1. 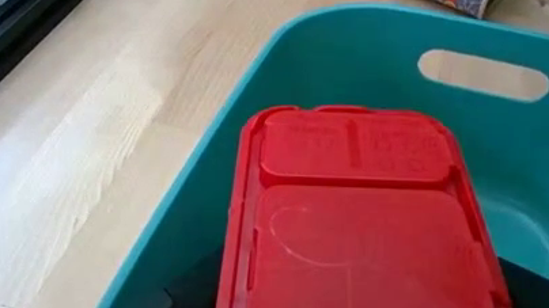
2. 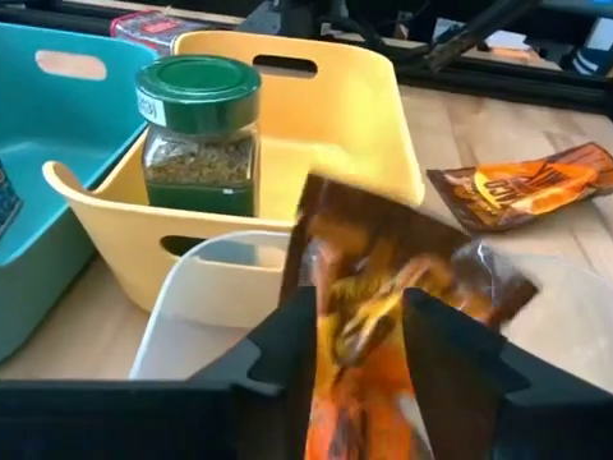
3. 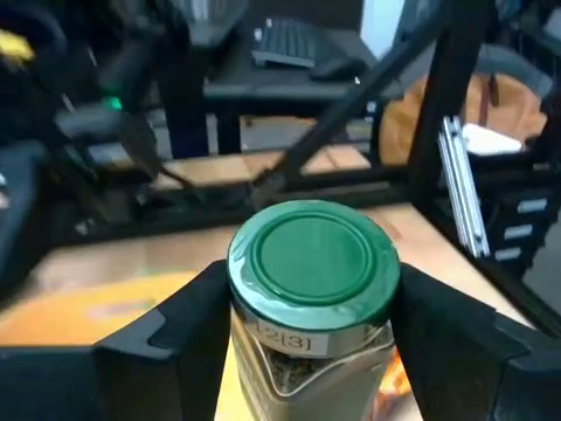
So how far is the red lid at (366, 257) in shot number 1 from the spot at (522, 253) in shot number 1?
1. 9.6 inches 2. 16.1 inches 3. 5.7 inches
3
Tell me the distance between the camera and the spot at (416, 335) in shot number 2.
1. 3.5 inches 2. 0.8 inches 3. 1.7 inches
1
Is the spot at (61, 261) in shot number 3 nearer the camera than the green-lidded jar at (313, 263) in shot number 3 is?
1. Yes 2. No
2
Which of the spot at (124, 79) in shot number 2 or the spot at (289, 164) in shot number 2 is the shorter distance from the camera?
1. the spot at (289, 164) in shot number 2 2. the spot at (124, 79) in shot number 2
2
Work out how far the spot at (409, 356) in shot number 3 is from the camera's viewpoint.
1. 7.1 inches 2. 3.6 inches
2
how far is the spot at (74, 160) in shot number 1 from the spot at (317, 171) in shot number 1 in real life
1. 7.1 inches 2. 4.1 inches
1
